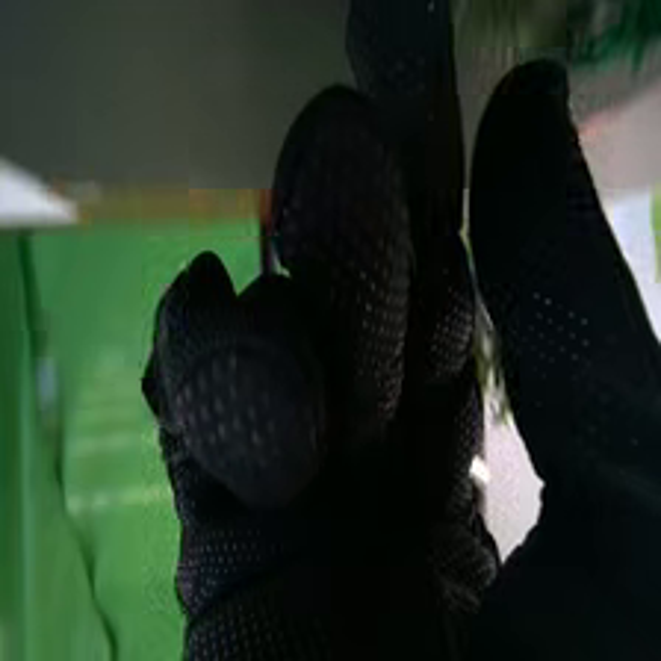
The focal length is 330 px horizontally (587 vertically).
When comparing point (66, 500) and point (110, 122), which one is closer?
point (110, 122)

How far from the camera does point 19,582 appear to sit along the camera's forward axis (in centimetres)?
112.5

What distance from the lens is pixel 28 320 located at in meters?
1.132

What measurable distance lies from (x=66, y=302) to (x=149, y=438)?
38.6cm

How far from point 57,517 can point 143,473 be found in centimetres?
27.9

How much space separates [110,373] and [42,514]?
1.121 feet

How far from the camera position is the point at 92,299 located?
1.182 meters

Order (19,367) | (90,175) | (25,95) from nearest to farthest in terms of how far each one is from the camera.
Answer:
(25,95) < (90,175) < (19,367)

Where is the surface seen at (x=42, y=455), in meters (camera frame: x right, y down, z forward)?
(-1.005, 0.248, 1.141)

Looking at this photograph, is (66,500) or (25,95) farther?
(66,500)

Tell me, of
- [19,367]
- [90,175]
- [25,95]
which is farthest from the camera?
[19,367]

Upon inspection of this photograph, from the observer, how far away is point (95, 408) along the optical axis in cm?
118.5

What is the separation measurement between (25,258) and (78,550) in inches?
23.68

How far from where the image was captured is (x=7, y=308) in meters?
1.118

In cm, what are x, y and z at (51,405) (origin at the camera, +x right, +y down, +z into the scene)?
(-98.1, 15.2, 114.8)

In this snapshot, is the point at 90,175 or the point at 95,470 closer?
the point at 90,175

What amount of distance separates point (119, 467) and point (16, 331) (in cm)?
41.6

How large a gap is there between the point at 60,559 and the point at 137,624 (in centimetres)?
29.0

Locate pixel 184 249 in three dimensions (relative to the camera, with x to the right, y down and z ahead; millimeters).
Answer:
(-561, -167, 1251)

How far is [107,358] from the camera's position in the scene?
1193mm

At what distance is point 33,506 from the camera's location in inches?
44.69

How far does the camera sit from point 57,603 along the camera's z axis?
116.3 centimetres

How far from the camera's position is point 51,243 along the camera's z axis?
1157 mm
